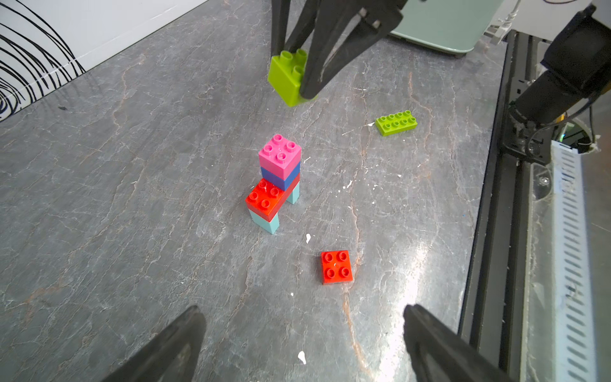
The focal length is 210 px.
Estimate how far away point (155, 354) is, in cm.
6.6
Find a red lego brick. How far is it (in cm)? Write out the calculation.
Pixel: (336, 259)
Edge pixels: (322, 268), (350, 265)
Apparent size = √((350 − 322)² + (268 − 265)²) = 28 px
Actual size ≈ 3.1 cm
Distance = focal length × actual size ÷ apparent size = 210 × 3.1 ÷ 28 = 23.2 cm
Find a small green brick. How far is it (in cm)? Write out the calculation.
Pixel: (393, 123)
Edge pixels: (377, 127), (415, 118)
Apparent size = √((415 − 377)² + (127 − 118)²) = 39 px
Actual size ≈ 6.7 cm
Distance = focal length × actual size ÷ apparent size = 210 × 6.7 ÷ 39 = 36.1 cm
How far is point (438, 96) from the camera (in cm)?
41.0
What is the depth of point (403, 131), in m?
0.364
